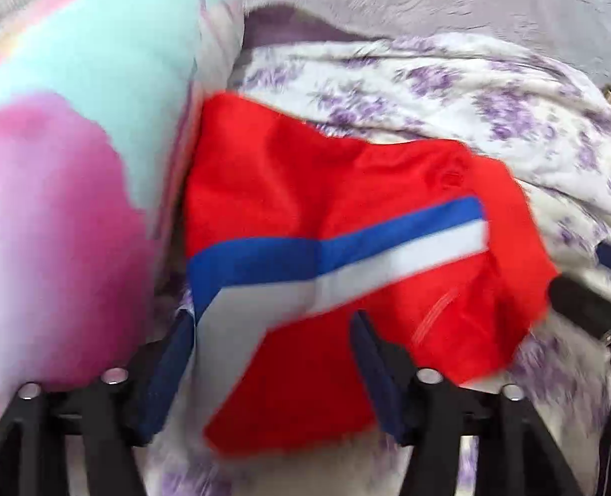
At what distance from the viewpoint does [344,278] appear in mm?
159

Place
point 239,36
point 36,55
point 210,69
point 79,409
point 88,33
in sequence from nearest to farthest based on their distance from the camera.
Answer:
point 79,409 → point 36,55 → point 88,33 → point 210,69 → point 239,36

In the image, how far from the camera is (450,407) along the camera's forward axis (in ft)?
0.216

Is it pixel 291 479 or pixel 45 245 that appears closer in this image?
pixel 45 245

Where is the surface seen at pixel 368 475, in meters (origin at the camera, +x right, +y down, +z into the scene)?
(0.038, 0.122, 0.130)

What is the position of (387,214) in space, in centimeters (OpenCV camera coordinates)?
(4.7, -1.9, 17.1)

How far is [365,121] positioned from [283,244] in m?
0.161

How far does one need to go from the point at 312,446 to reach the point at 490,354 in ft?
0.371

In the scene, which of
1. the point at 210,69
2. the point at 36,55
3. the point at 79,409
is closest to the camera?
the point at 79,409

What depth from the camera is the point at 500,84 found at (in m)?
0.236

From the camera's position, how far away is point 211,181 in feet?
0.480

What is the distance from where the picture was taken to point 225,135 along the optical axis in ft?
0.496

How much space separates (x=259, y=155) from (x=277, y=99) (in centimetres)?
13.3

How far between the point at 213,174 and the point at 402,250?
10.8 centimetres

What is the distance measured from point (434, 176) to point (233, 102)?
131 millimetres

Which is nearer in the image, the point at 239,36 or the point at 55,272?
the point at 55,272

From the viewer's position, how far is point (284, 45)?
28.6cm

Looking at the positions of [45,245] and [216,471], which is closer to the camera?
[45,245]

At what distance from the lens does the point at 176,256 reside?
15.3 cm

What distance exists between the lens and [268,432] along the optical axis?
127 millimetres

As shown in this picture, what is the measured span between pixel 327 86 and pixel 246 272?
0.695 feet

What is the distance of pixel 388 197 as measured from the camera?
17.6 centimetres

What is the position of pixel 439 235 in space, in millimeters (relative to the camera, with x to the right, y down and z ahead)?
(77, -7, 166)
